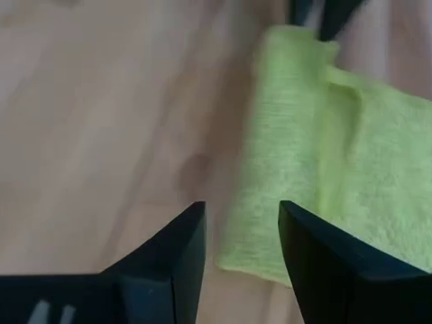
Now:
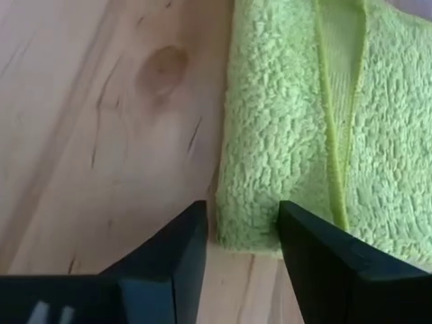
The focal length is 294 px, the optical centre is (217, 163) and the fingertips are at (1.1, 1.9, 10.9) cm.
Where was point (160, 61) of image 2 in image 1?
[191, 167]
